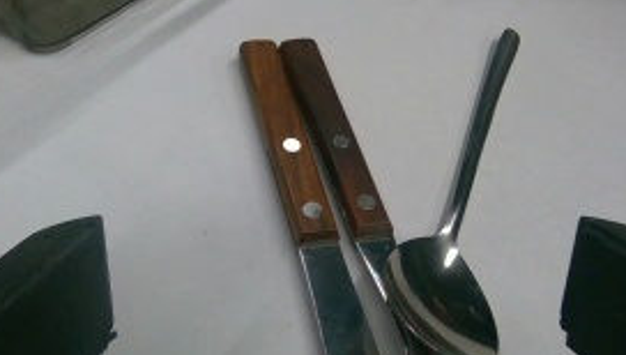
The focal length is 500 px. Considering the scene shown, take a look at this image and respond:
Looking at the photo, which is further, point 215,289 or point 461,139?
point 461,139

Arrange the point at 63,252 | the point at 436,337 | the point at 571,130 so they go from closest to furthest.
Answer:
the point at 63,252, the point at 436,337, the point at 571,130

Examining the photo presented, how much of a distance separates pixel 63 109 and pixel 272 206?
0.285ft

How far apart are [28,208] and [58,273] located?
9.6 centimetres

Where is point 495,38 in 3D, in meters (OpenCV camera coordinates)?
(0.089, -0.068, 0.251)

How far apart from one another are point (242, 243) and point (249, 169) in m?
0.031

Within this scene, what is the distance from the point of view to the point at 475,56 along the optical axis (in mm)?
238

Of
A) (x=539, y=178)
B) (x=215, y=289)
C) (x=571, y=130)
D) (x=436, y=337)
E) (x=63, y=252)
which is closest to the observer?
(x=63, y=252)

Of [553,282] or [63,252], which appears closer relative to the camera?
[63,252]

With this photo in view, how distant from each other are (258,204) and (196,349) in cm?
5.2

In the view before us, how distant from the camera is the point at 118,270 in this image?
0.467 feet

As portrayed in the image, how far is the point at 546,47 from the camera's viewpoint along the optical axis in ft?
0.825

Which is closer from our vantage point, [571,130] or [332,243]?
[332,243]

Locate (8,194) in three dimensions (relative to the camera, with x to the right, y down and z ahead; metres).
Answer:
(-0.097, 0.005, 0.153)

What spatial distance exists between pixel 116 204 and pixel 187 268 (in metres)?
0.034

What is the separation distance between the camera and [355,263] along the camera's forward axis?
0.153m

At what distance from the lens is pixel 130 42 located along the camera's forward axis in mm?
210

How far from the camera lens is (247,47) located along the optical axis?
0.202 metres

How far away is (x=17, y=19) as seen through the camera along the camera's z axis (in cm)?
18.8

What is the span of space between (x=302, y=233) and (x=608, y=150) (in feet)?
0.454

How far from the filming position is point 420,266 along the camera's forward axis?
0.461 ft

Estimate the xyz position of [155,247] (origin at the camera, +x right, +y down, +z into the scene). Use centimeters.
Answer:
(-4.8, 2.1, 14.9)

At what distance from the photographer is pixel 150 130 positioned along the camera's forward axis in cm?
18.0
